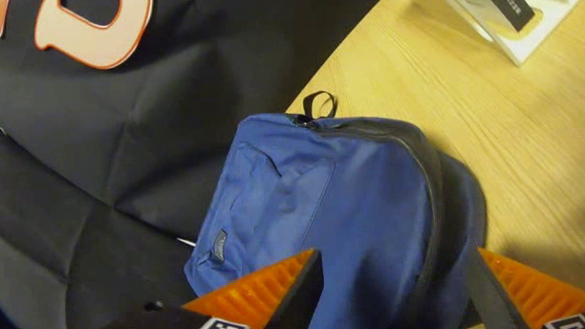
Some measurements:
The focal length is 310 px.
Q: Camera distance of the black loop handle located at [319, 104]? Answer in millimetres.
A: 558
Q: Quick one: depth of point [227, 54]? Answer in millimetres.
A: 599
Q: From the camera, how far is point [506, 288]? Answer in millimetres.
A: 86
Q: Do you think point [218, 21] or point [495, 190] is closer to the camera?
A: point [495, 190]
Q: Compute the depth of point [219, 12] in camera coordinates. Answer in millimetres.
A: 521
